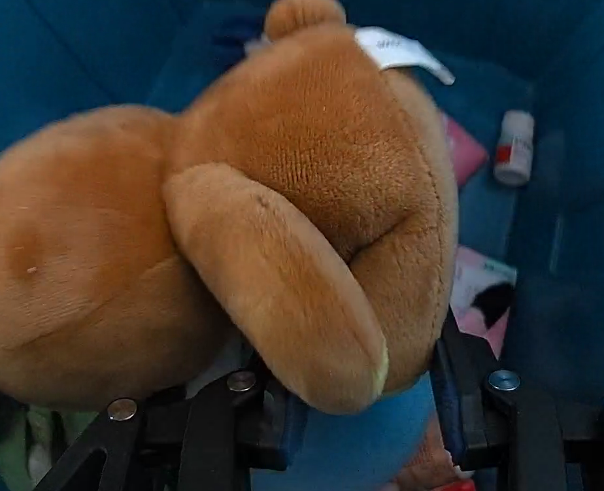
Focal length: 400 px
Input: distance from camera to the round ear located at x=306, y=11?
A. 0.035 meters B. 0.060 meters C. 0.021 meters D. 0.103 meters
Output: D.
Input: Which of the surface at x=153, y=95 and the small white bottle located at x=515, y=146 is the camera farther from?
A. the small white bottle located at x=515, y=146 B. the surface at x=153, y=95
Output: B.
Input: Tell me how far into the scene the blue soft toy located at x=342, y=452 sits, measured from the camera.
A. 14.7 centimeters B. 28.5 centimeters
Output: A.
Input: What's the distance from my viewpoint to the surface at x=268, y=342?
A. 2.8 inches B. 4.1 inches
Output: A.
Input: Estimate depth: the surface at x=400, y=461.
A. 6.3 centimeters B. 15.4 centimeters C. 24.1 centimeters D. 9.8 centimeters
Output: B.
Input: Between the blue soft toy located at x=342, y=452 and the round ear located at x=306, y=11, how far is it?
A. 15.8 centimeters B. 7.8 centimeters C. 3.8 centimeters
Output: A.
